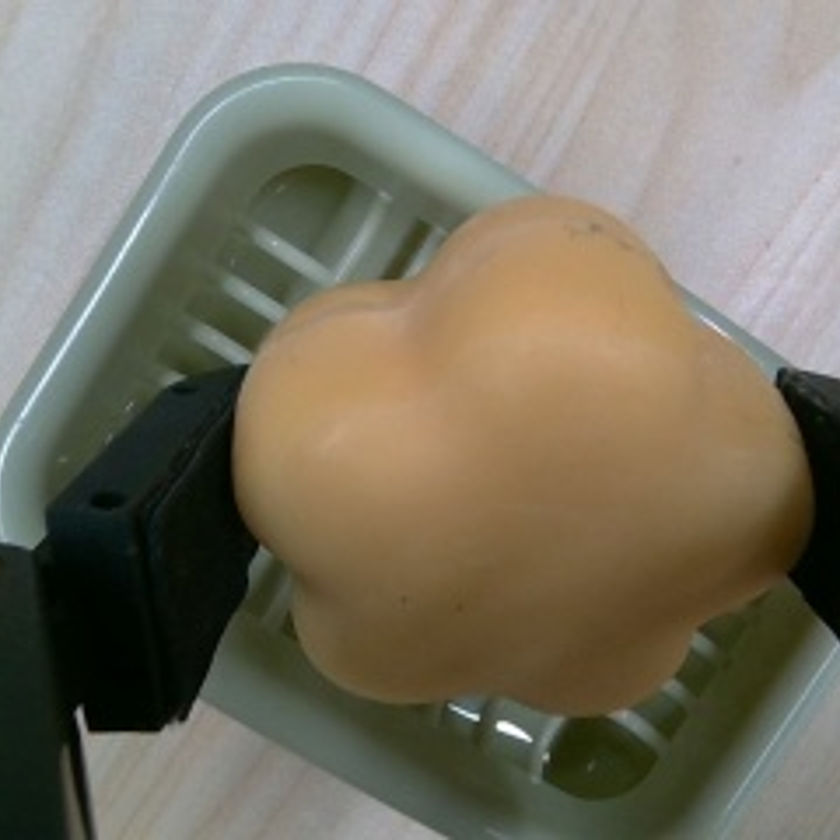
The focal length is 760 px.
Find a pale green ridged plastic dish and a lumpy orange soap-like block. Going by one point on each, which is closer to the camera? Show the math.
Pale green ridged plastic dish: at (309, 190), depth ≈ 11.4 cm
Lumpy orange soap-like block: at (526, 481), depth ≈ 7.2 cm
Compare the depths: 7.2 < 11.4
Closer: lumpy orange soap-like block
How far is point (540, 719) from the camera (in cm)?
12.4
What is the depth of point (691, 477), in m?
0.075
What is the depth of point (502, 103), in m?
0.133
